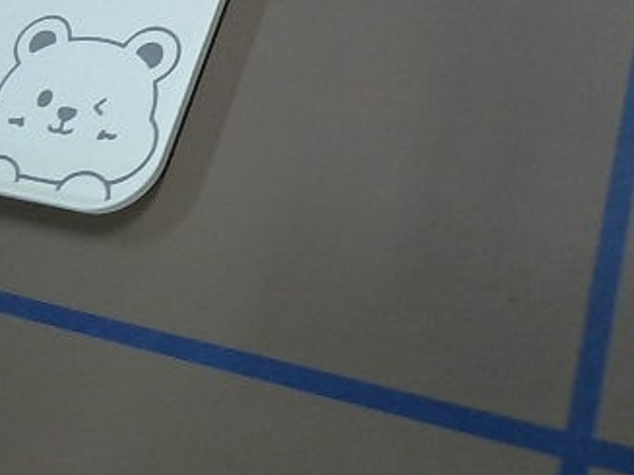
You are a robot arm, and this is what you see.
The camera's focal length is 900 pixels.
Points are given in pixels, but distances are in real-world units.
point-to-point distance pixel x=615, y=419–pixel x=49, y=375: 9.5 inches
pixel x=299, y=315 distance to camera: 15.4 inches
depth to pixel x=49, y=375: 16.2 inches
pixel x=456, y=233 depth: 15.2 inches
